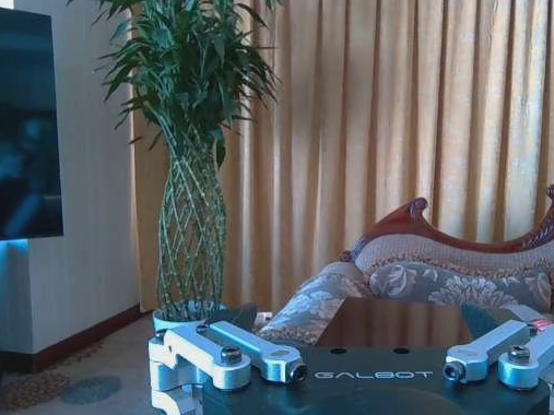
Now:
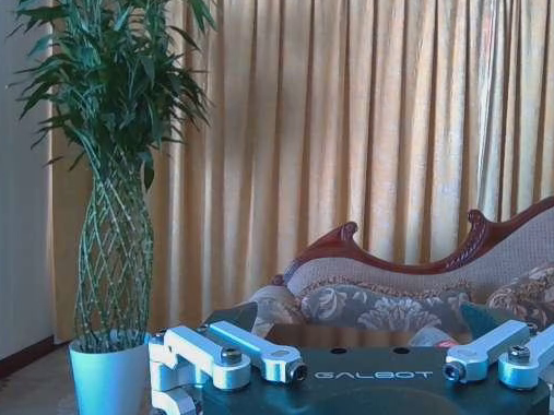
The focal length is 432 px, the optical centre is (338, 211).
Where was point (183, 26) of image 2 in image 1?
[250, 3]
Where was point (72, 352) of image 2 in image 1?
[155, 320]
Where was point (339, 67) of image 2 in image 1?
[407, 37]
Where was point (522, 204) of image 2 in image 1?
out of view
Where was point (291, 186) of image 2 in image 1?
[358, 162]
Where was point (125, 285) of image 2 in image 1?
[200, 259]
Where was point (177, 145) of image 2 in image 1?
[247, 123]
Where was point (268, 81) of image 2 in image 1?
[334, 56]
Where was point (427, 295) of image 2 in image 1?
[503, 274]
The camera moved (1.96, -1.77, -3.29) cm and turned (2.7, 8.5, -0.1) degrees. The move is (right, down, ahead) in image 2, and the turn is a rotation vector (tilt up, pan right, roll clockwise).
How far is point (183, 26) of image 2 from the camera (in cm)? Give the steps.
In image 1: (250, 3)
Lens distortion: small
Corrected for the turn = (250, 3) rotated by (-2.7, -8.5, 0.1) degrees = (184, 19)
Disparity in y = 19 − 26 = -7 px, too small to triangulate
Depth ≈ 244.2 cm
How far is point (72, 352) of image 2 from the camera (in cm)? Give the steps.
In image 1: (155, 320)
Lens distortion: small
Corrected for the turn = (155, 320) rotated by (-2.7, -8.5, 0.1) degrees = (70, 351)
Disparity in x = 70 − 72 = -2 px, too small to triangulate
Depth ≈ 176.3 cm
